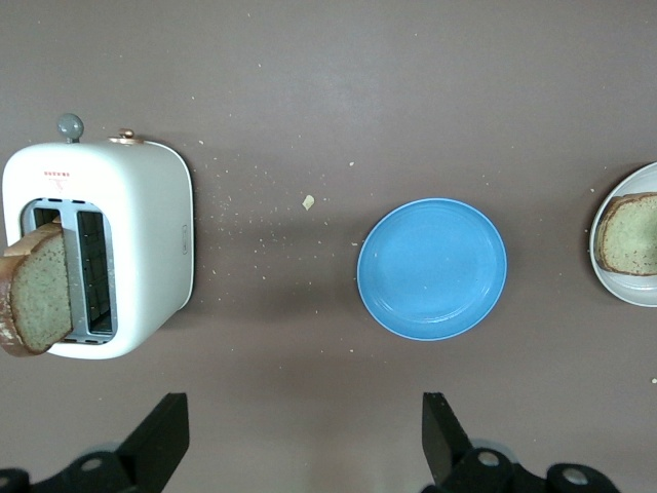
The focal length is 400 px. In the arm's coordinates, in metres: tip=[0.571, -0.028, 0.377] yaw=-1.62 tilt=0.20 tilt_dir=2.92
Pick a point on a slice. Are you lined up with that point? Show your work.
Slice: at (37, 296)
Going straight down, the gripper lands at: (333, 217)
Gap right in the image ≈ -0.261 m
Gap up in the image ≈ -0.029 m
Image right, in the arm's axes = (cos(yaw), sin(yaw)) = (cos(-1.62), sin(-1.62)) = (-0.049, -0.999)
Image up, in the arm's axes = (-sin(yaw), cos(yaw)) = (0.999, -0.049)
Move = gap right × image right + gap up × image up = -0.261 × (-0.049, -0.999) + (-0.029) × (0.999, -0.049) = (-0.016, 0.262) m
Target = tip + move = (0.571, -0.028) + (-0.016, 0.262) = (0.555, 0.234) m
Distance to move = √((-0.016)² + 0.262²) = 0.262 m
Lined up (within 0.02 m)? 0.262 ≥ 0.02, so no
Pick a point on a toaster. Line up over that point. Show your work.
Toaster: at (134, 258)
Going straight down, the gripper lands at: (333, 217)
Gap right in the image ≈ -0.192 m
Gap up in the image ≈ -0.008 m
Image right, in the arm's axes = (cos(yaw), sin(yaw)) = (cos(-1.62), sin(-1.62)) = (-0.049, -0.999)
Image up, in the arm's axes = (-sin(yaw), cos(yaw)) = (0.999, -0.049)
Move = gap right × image right + gap up × image up = -0.192 × (-0.049, -0.999) + (-0.008) × (0.999, -0.049) = (0.001, 0.192) m
Target = tip + move = (0.571, -0.028) + (0.001, 0.192) = (0.572, 0.164) m
Distance to move = √(0.001² + 0.192²) = 0.192 m
Already lined up (within 0.02 m)? 0.192 ≥ 0.02, so no
